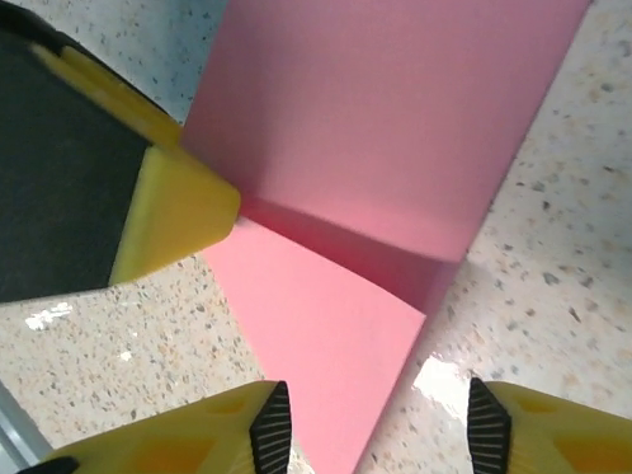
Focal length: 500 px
Q: pointing at the paper at (391, 43): required horizontal and vertical move
Reply in plain English.
A: Approximately 0.4 centimeters right and 5.4 centimeters up.
Q: What is the projected distance from the fingertips to the paper at (391, 43) along the approach direction? Reply in plain English.
A: About 9.1 centimeters.
